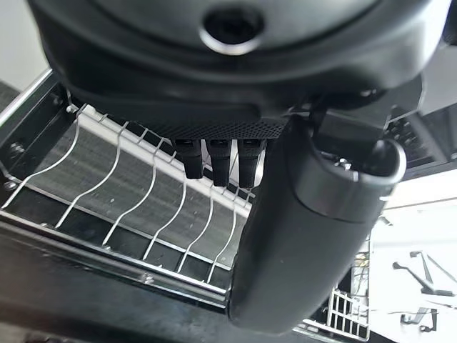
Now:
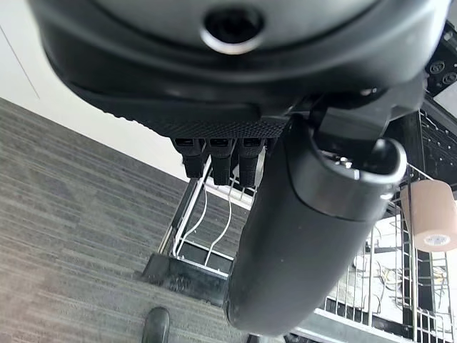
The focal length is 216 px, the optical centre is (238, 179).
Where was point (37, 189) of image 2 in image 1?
out of view
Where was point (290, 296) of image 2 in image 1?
on the gripper
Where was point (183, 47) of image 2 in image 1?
on the gripper
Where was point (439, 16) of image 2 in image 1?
on the gripper
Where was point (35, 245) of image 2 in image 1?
out of view
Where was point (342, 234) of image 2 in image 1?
on the gripper
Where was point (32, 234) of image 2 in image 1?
out of view
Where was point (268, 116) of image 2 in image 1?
on the gripper
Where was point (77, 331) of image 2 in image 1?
out of view
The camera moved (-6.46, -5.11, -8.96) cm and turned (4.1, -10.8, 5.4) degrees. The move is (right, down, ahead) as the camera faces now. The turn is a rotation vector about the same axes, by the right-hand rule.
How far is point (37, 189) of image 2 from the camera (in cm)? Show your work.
Match in image 1: out of view, so can't triangulate
Depth by eye ≈ 61.7 cm
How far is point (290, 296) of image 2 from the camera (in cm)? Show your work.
Match in image 1: it moves with the camera, so can't triangulate
Depth by eye ≈ 7.8 cm
